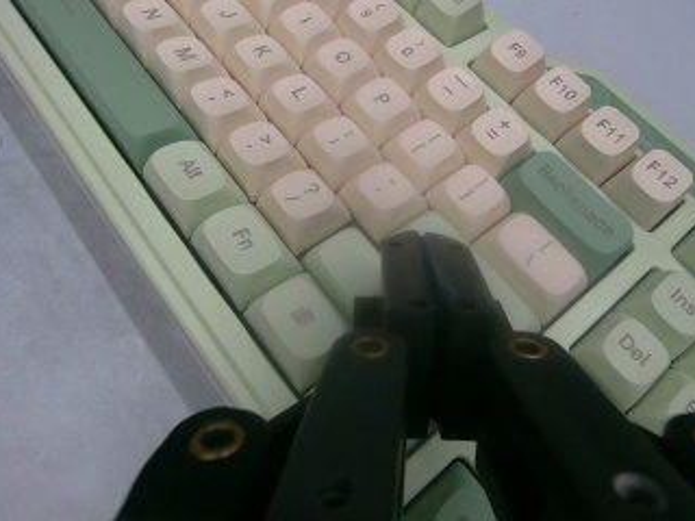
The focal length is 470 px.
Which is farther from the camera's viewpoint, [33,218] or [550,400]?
[33,218]

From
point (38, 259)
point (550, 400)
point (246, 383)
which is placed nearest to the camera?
point (550, 400)

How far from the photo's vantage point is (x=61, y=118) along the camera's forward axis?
0.131 meters

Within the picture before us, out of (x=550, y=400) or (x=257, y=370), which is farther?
(x=257, y=370)

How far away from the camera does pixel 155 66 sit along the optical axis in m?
0.135

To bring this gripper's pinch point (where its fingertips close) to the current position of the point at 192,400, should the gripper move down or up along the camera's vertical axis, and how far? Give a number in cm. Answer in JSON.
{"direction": "down", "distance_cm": 2.8}

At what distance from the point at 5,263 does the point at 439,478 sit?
12.3 centimetres

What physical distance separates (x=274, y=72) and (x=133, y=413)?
0.097 metres

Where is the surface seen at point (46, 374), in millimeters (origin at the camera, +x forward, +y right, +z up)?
(119, -73, -28)

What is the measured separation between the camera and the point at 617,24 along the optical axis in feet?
0.741

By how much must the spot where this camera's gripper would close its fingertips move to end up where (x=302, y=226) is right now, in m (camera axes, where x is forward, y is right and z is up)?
(0.002, -0.027, 0.015)

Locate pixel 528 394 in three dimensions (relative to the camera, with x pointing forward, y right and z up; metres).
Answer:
(0.061, 0.024, -0.018)

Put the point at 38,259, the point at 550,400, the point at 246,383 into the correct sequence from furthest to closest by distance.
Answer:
the point at 38,259
the point at 246,383
the point at 550,400

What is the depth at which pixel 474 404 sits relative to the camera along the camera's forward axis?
0.077 m

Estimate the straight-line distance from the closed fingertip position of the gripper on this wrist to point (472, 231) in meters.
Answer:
0.023

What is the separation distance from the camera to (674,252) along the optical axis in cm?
12.5

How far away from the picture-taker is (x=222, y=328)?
10.8cm

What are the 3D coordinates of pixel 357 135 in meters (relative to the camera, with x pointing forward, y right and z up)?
(0.128, 0.003, 0.034)

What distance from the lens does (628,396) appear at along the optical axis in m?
0.105

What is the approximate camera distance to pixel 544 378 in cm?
6.3

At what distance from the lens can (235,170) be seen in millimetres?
122

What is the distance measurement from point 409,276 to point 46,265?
0.339ft

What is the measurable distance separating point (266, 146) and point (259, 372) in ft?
0.186

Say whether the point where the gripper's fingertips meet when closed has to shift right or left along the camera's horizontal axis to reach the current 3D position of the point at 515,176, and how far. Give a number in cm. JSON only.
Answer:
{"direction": "right", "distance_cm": 2.9}

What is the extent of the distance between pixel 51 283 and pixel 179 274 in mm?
43

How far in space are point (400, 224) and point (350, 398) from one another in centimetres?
6.4

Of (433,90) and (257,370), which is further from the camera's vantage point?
(433,90)
